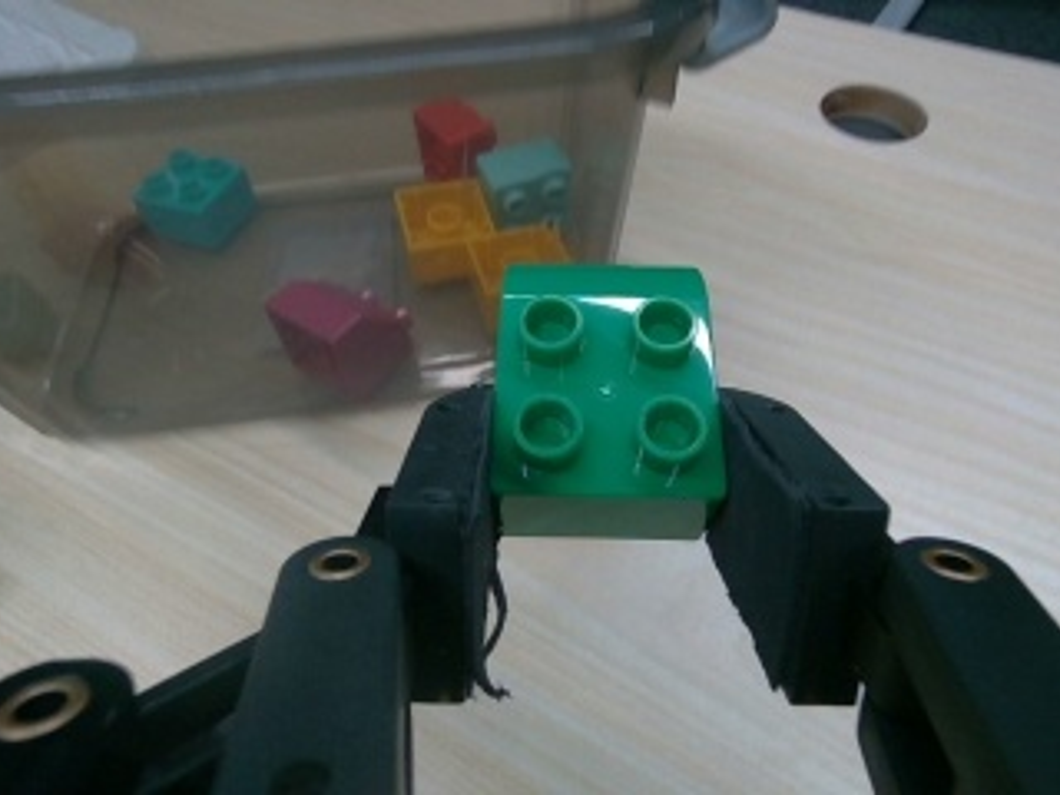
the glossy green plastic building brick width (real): 3.1cm
